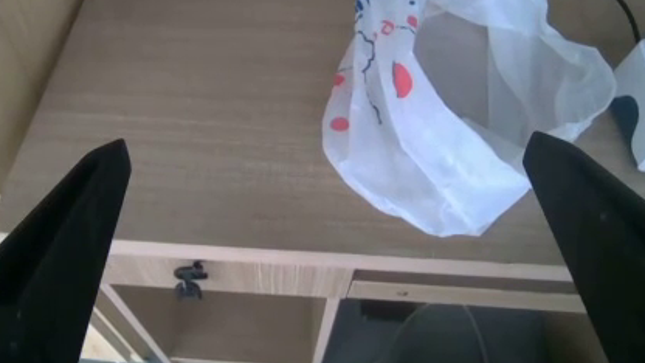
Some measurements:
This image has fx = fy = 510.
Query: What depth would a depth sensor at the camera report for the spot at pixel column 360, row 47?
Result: About 46.5 centimeters
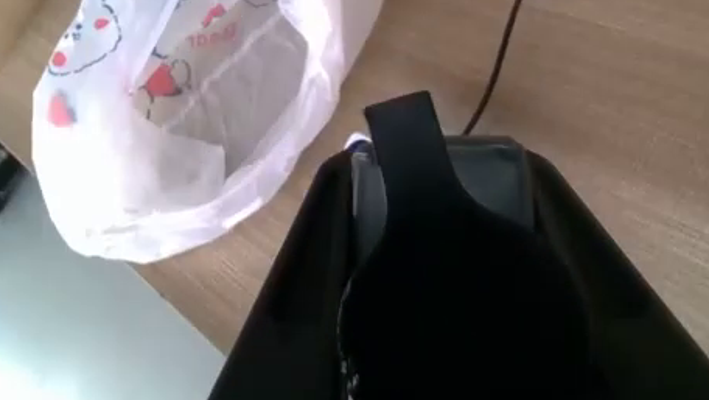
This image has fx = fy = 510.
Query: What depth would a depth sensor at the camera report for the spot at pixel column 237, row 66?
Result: About 49.4 centimeters
